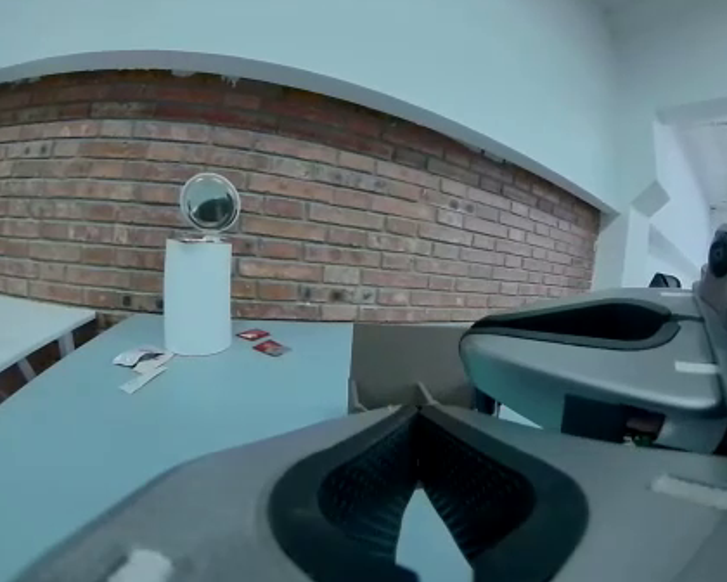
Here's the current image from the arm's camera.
**Which of the point at column 533, row 194 and the point at column 546, row 369 is the camera farther from?**
the point at column 533, row 194

**which one is more distant the point at column 615, row 378 or the point at column 601, row 181**
the point at column 601, row 181

**i need the depth for the point at column 244, row 291
Report lengths in cm. A rough figure will do.**
69 centimetres

